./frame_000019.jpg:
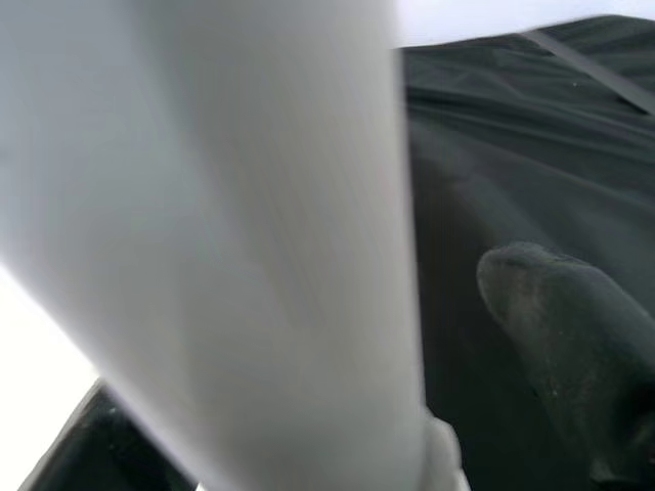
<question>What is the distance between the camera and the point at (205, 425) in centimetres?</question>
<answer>6.6 centimeters</answer>
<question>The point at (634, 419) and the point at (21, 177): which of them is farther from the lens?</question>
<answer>the point at (21, 177)</answer>
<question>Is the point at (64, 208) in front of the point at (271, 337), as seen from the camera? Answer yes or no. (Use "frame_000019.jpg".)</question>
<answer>no</answer>
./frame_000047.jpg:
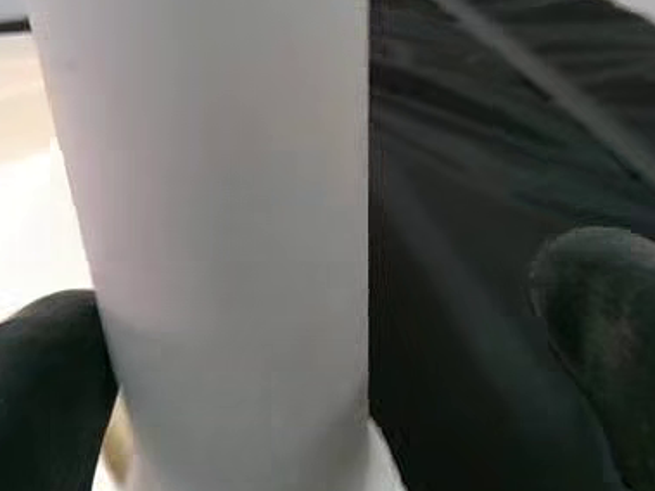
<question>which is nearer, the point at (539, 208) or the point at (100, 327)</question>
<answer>the point at (100, 327)</answer>
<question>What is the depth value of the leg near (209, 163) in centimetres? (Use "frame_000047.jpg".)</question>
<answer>6.9 centimeters</answer>
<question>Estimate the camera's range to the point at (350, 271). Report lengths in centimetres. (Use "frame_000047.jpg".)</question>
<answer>8.5 centimeters</answer>
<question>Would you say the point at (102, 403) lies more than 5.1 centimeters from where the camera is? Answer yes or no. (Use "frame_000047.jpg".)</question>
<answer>yes</answer>
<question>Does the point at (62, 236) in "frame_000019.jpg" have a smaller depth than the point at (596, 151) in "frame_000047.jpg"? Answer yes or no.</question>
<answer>yes</answer>
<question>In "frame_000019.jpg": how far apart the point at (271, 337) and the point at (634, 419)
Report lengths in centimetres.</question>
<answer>5.8 centimeters</answer>
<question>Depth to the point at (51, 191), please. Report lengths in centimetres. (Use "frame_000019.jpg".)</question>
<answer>12.0 centimeters</answer>
